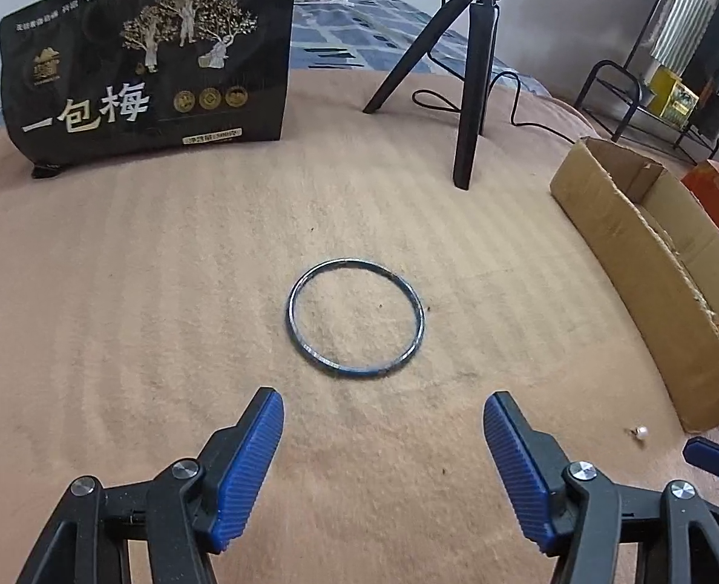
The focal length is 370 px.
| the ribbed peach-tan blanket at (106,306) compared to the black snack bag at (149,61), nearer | The ribbed peach-tan blanket |
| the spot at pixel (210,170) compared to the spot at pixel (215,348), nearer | The spot at pixel (215,348) |
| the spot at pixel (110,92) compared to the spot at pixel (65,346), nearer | The spot at pixel (65,346) |
